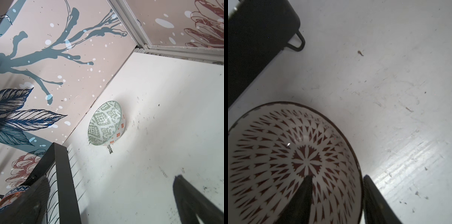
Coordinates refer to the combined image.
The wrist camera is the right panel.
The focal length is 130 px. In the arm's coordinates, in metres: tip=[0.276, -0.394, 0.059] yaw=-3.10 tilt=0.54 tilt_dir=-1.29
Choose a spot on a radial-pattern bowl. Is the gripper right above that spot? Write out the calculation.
Radial-pattern bowl: at (284, 155)
Going straight down, the gripper lands at: (339, 166)
Gap right in the picture: about -0.059 m
Gap up in the picture: about 0.007 m
Picture right, in the arm's axes = (cos(yaw), sin(yaw)) = (cos(-3.10), sin(-3.10)) = (-0.999, -0.042)
Picture up, in the arm's axes = (-sin(yaw), cos(yaw)) = (0.042, -0.999)
Move = gap right * picture right + gap up * picture up = -0.059 * (-0.999, -0.042) + 0.007 * (0.042, -0.999) = (0.059, -0.005) m
Target = tip + move = (0.276, -0.394) + (0.059, -0.005) = (0.335, -0.399) m
Distance to move = sqrt(0.059^2 + (-0.005)^2) = 0.059 m
Lined up (within 0.02 m)? 0.059 >= 0.02, so no
